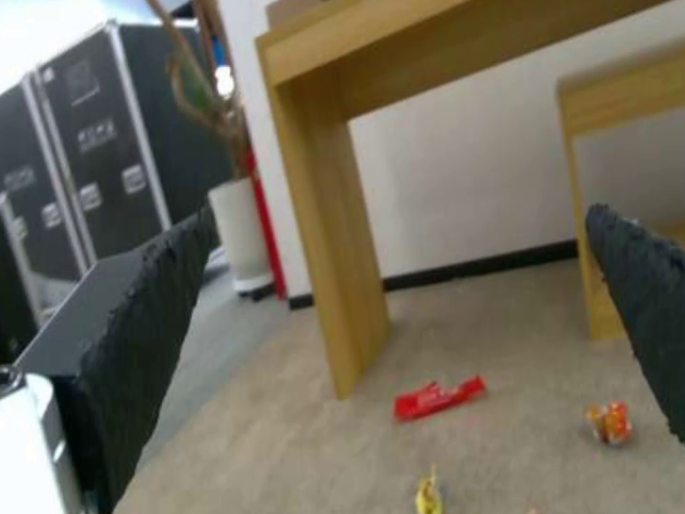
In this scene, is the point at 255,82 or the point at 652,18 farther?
the point at 255,82

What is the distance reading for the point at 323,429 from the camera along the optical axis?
3.947 ft

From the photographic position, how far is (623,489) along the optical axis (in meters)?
0.74

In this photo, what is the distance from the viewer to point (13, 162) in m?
3.01

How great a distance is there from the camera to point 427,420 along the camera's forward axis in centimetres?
107.8

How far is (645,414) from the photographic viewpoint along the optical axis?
84.6cm

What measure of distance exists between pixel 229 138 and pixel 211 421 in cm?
129.5

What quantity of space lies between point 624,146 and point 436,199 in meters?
0.64

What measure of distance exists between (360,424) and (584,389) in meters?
0.53

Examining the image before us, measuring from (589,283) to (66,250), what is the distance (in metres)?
3.08

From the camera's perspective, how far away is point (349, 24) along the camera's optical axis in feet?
3.43

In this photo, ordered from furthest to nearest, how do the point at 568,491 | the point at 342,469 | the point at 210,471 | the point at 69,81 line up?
the point at 69,81
the point at 210,471
the point at 342,469
the point at 568,491

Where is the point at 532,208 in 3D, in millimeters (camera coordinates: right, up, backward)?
(671, 127, -1555)

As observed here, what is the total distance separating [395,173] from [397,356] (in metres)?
0.60

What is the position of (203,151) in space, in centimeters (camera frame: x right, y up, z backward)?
(-92.0, 53.1, -304.4)

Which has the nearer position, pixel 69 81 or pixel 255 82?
pixel 255 82

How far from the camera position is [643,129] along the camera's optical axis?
1.35 meters

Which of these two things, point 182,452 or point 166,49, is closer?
point 182,452

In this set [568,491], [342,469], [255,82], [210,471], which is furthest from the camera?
[255,82]

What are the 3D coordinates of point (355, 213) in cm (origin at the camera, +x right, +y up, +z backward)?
(4.4, 10.7, -147.3)

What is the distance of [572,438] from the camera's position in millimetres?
869

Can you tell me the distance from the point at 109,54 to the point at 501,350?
2.39m

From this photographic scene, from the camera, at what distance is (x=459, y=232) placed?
1.69 meters
